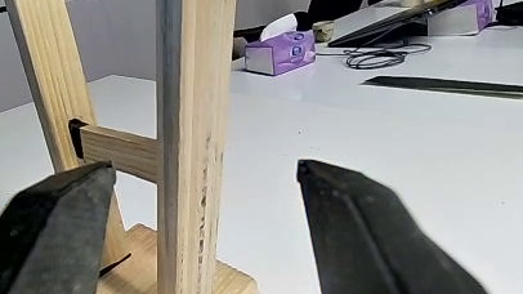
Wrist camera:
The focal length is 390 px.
**Which border of the frame, right or left, lies furthest from the dark monitor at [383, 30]?**
left

**If the dark monitor were shoved to the right across the picture, would it head toward the edge or the middle?**
the edge

